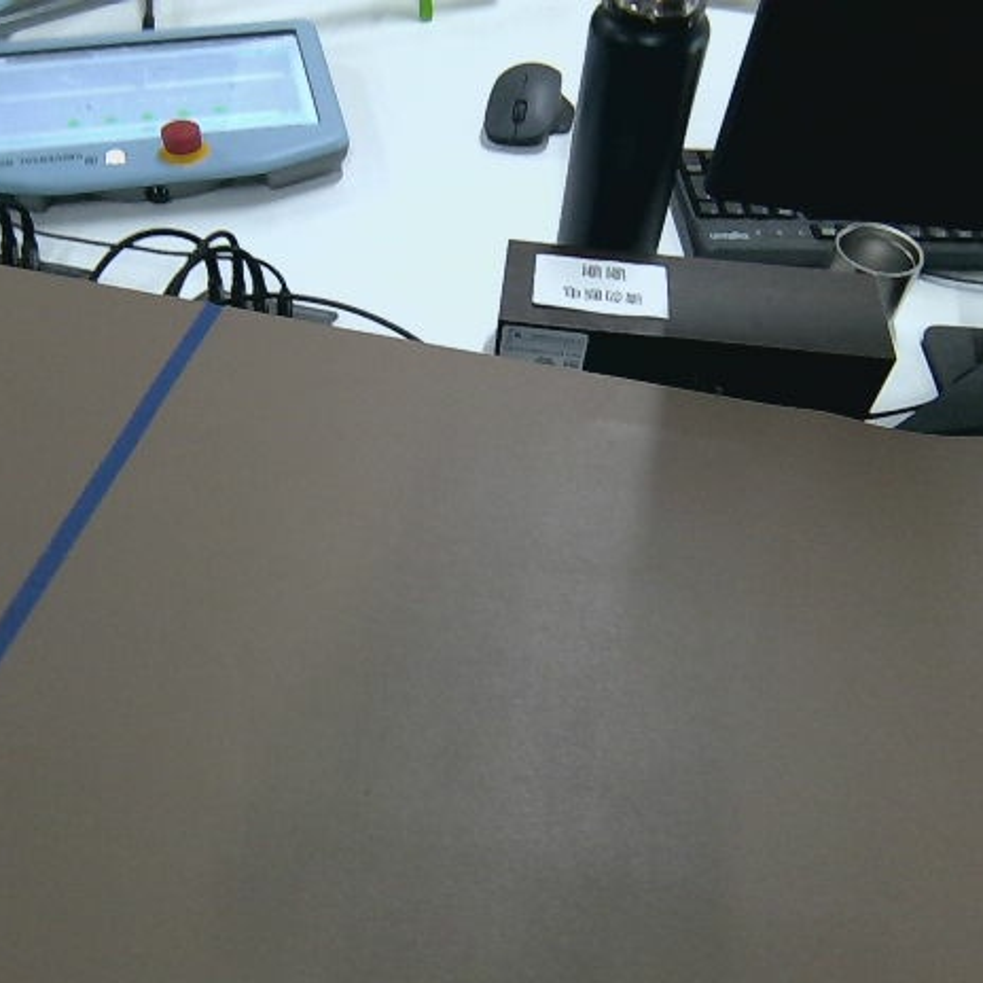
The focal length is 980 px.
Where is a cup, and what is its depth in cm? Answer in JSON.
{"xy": [871, 248], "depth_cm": 65.7}
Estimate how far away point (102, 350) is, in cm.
48.3
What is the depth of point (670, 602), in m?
0.40
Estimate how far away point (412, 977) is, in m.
0.31
